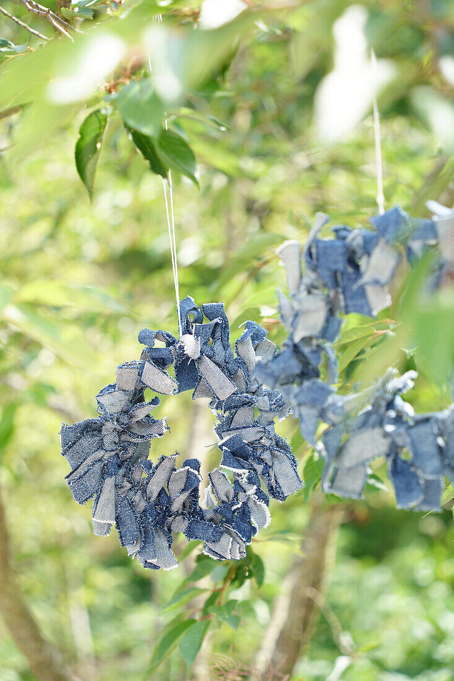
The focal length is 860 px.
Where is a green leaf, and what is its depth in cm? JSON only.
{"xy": [69, 297], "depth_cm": 72.9}
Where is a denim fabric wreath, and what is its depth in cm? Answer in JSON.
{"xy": [165, 483], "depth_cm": 72.4}
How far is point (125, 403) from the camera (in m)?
0.691
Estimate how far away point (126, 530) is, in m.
0.685
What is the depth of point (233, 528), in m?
0.710
